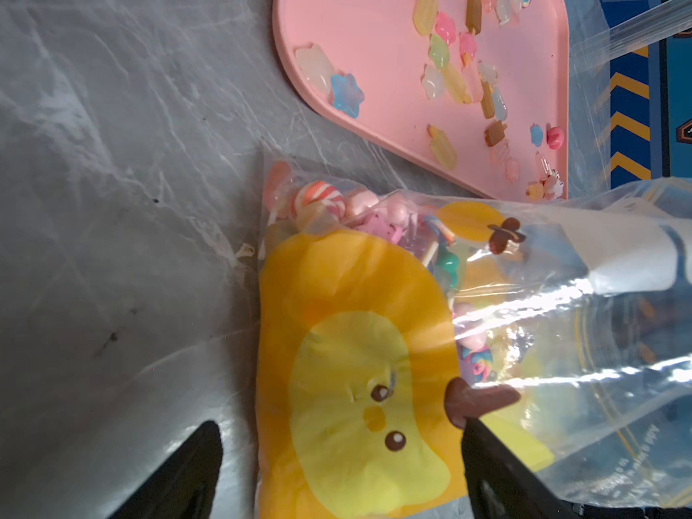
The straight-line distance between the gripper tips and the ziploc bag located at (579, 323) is 9.7 cm.
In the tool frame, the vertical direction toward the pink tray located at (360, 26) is up.
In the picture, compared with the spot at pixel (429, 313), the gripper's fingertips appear lower.
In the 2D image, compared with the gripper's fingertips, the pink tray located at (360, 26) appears higher.
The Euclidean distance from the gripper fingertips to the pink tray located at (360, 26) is 18.9 cm.
